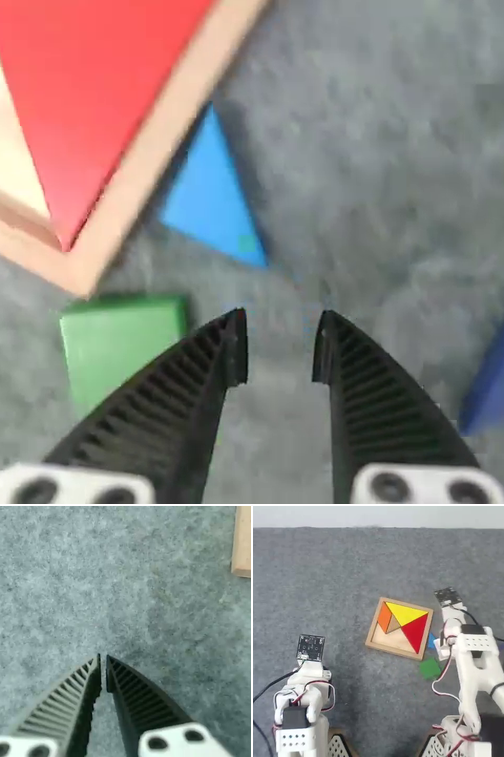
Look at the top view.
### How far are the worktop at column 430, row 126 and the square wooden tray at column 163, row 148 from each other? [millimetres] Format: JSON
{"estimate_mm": 78}

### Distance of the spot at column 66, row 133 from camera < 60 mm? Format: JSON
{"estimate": false}

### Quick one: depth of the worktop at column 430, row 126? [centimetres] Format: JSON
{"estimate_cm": 13.8}

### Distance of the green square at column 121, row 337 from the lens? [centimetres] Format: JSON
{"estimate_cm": 14.6}

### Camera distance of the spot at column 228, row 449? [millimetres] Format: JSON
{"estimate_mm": 161}

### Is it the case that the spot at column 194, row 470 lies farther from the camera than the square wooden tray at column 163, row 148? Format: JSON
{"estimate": false}

